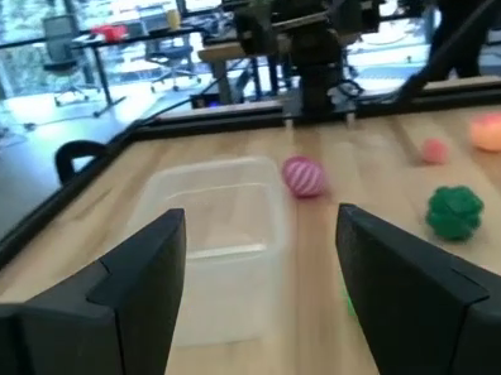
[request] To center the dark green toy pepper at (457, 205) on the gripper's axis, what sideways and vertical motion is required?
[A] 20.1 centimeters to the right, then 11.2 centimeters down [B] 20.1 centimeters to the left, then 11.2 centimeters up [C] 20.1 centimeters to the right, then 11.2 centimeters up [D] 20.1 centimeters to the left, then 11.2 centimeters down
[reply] A
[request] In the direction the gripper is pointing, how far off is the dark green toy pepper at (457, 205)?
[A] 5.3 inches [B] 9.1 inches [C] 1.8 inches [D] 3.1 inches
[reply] B
